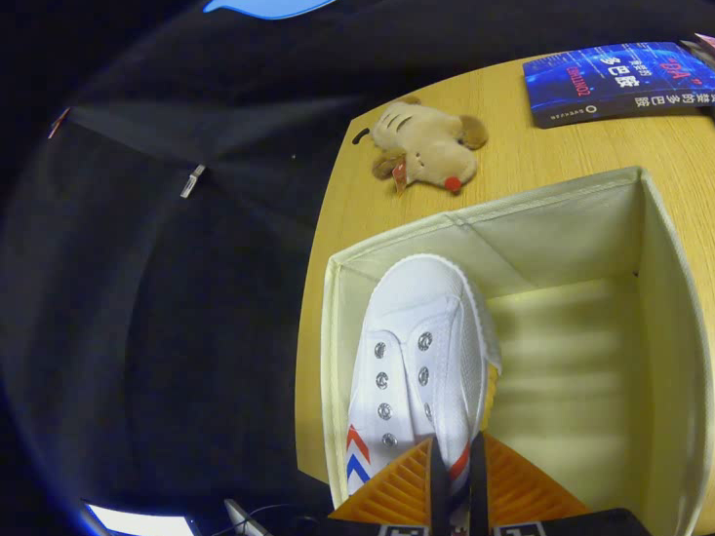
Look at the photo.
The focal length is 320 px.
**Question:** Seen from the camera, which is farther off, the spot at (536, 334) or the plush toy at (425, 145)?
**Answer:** plush toy at (425, 145)

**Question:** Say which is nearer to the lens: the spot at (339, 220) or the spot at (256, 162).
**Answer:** spot at (339, 220)

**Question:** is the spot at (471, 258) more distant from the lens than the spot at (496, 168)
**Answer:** no

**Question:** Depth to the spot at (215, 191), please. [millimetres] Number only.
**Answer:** 891

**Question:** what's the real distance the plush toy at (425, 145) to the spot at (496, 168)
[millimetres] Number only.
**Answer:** 98

